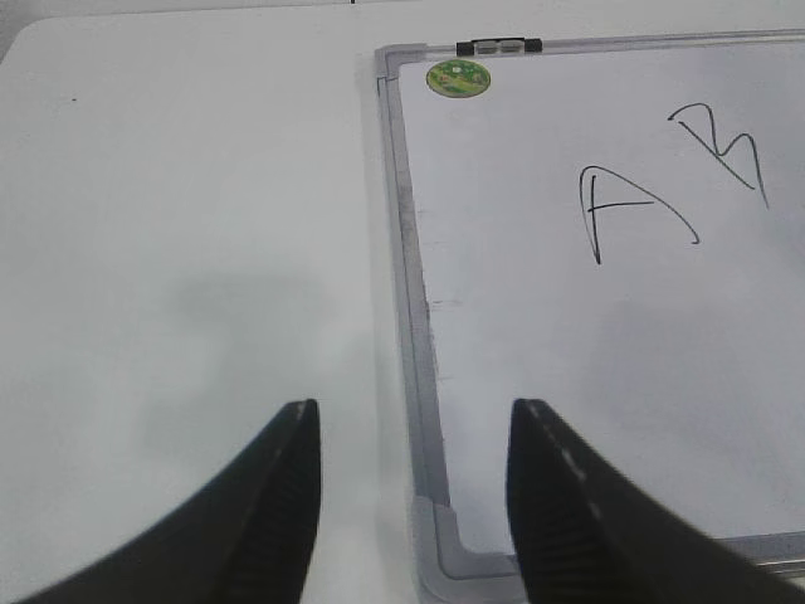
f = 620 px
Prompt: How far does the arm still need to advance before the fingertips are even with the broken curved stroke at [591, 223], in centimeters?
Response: approximately 31.6cm

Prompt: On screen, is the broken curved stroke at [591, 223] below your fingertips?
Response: no

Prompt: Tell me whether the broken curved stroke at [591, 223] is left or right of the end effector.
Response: right

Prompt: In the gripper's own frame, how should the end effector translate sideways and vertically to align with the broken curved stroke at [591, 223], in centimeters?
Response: right: 12.6cm and down: 4.1cm

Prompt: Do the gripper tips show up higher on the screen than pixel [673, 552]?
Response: yes

